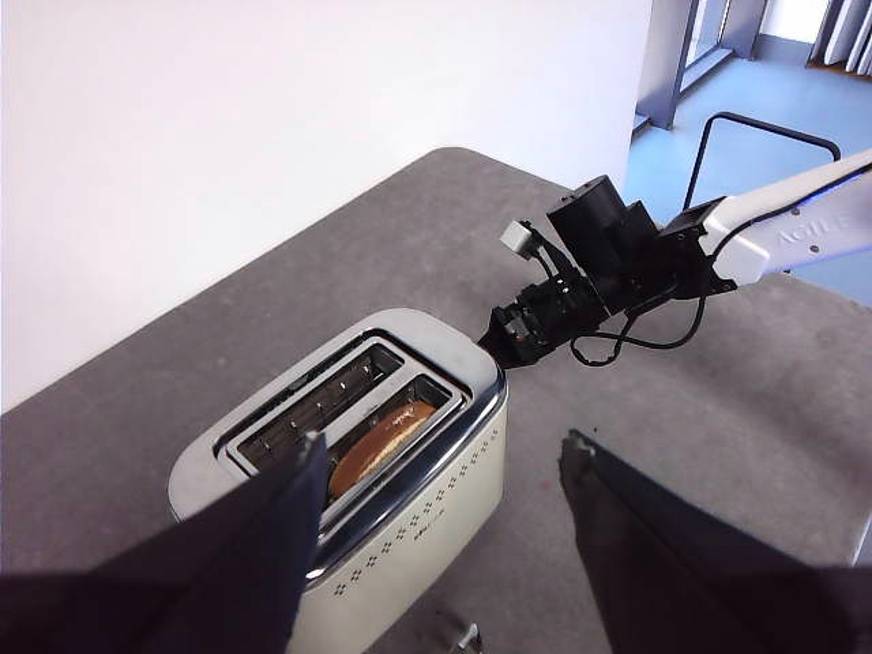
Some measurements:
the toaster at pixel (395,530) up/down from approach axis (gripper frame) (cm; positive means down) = 20.7
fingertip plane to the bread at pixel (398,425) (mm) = 298
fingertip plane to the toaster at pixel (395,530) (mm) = 243
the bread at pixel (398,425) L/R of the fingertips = left
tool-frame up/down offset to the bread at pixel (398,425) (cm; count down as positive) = 15.7
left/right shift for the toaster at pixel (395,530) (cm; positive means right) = -3.6
